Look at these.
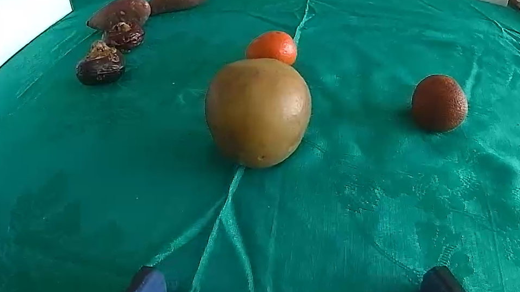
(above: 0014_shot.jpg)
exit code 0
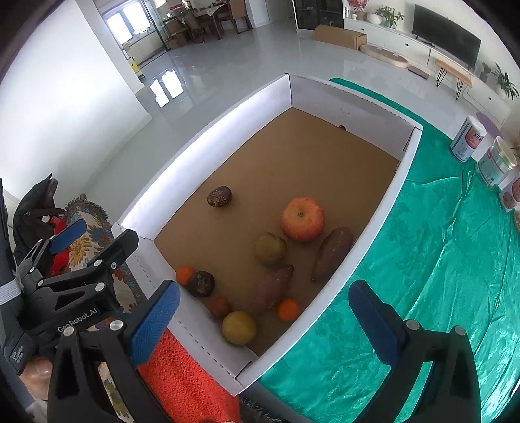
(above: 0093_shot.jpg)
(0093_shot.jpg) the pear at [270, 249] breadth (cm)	4.9
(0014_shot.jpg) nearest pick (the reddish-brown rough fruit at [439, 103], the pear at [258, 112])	pear
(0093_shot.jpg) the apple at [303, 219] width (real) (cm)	6.7
